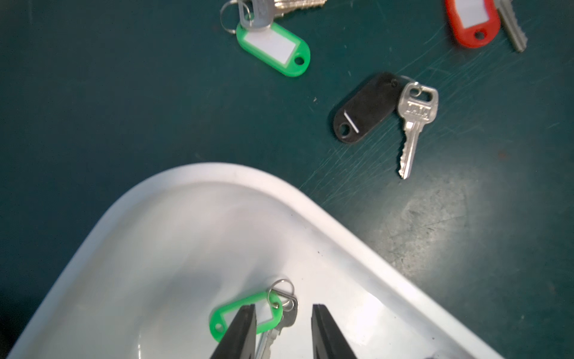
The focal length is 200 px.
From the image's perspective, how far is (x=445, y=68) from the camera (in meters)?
0.120

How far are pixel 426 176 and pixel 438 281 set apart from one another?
6.3 centimetres

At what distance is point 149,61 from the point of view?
0.403ft

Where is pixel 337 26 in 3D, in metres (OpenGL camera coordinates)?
(0.032, 0.092, -0.120)

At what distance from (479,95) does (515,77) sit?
0.023 metres

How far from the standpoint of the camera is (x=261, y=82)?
12.2 cm

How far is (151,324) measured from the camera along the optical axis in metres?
0.128

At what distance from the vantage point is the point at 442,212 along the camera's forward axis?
0.125 metres

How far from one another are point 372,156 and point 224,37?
0.369 feet

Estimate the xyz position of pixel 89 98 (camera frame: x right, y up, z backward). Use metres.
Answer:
(-0.120, 0.054, -0.124)

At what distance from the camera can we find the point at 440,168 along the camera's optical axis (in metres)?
0.124

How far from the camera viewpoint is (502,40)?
0.119m

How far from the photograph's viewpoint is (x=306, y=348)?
0.125 metres

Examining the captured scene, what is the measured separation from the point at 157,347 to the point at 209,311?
0.043 m
